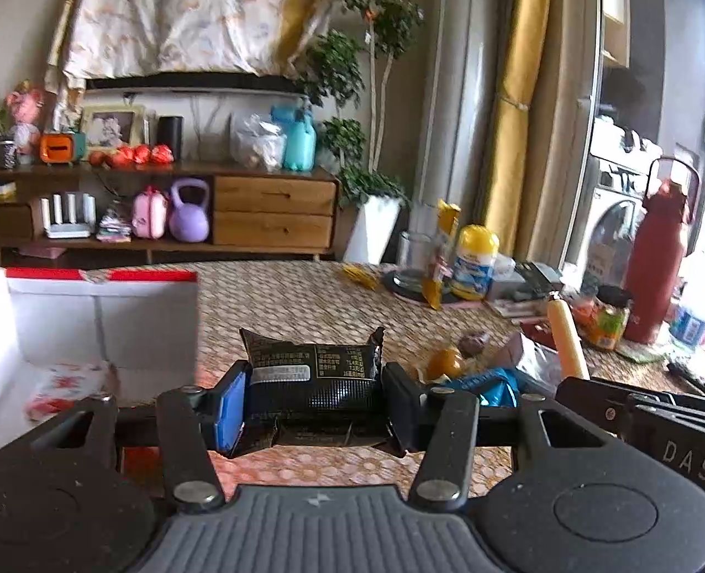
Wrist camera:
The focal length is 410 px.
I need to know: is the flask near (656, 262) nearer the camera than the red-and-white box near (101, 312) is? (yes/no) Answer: no
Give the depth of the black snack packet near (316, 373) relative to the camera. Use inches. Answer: around 5.4 in
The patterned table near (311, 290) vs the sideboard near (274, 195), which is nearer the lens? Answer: the patterned table
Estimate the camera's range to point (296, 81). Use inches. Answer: around 61.5 in
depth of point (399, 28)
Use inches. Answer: around 58.3 in
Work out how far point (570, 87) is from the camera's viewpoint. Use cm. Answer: around 134.7 cm
